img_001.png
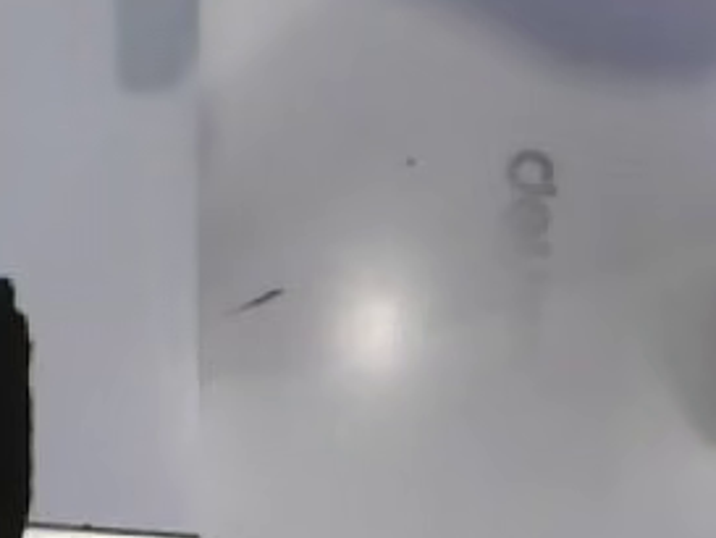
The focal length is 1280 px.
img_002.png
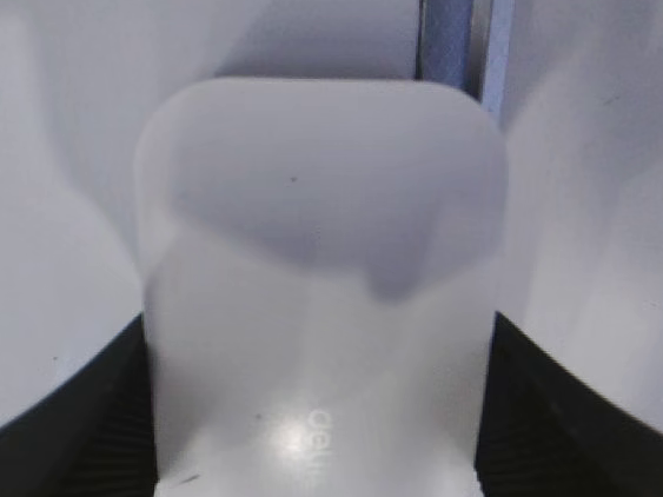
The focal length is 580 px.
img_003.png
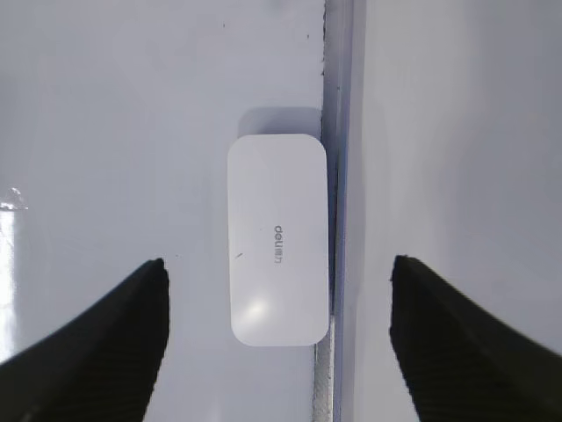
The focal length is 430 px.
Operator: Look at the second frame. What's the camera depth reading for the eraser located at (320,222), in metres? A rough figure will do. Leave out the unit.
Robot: 0.10
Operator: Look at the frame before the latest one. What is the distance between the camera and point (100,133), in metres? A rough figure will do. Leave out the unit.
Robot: 0.12
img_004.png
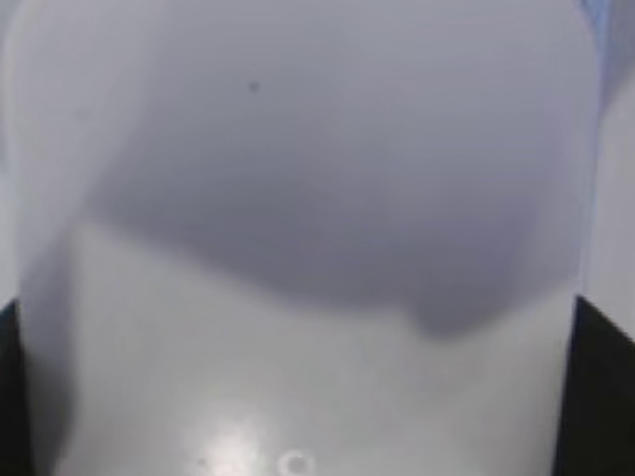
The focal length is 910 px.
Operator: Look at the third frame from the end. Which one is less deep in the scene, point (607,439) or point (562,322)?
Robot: point (607,439)
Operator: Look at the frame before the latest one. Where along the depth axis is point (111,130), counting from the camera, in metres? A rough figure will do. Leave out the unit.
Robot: 0.29
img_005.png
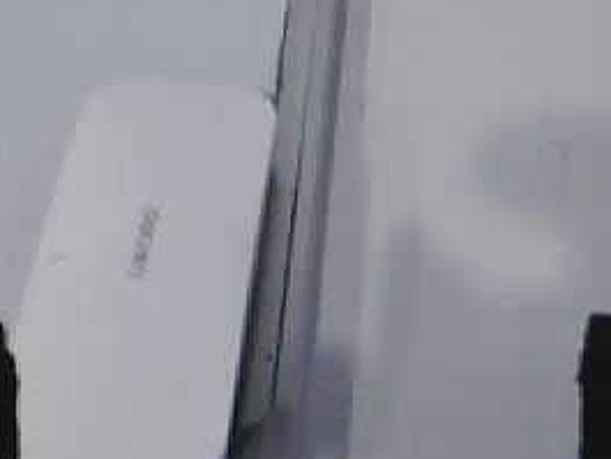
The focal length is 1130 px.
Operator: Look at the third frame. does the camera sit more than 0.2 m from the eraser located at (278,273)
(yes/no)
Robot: Yes
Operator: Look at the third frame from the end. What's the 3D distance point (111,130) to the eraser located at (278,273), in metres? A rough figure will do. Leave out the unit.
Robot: 0.15
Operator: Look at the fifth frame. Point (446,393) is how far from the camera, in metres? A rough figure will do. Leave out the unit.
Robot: 0.33
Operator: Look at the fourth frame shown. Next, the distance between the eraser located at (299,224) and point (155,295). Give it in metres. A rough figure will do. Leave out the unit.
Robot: 0.02
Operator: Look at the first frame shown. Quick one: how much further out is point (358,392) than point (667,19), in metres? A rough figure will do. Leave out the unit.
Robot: 0.02
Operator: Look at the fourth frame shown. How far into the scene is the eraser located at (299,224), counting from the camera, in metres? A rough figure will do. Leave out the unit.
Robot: 0.10
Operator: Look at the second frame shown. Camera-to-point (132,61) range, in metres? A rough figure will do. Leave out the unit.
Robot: 0.11
